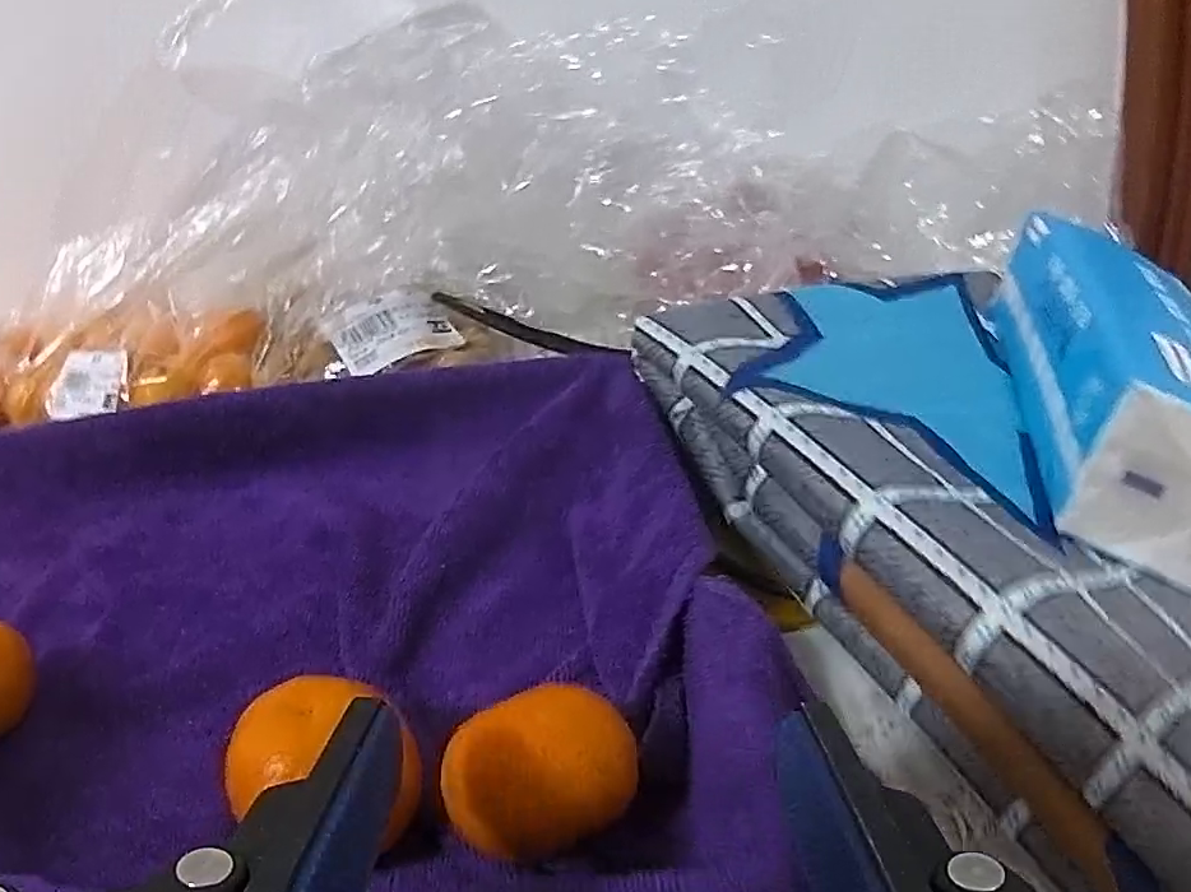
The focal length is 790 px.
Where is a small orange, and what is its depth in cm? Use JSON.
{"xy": [543, 766], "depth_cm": 14.1}
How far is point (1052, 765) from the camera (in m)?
0.139
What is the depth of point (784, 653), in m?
0.170
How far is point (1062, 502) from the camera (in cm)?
19.9
